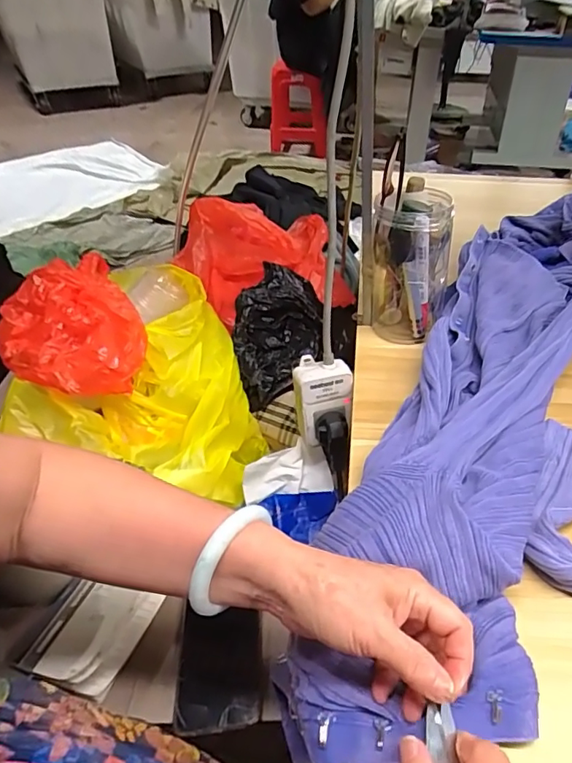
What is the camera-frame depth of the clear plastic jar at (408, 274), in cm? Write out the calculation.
Edges: (416, 191), (408, 343)
Actual size across the view ≈ 17.2 cm
Size in pixels = sqrt((416 - 408)^2 + (343 - 191)^2) = 152 px
Focal length ≈ 500 px
Depth = focal length * actual size / size in pixels = 500 * 17.2 / 152 = 56.6 cm
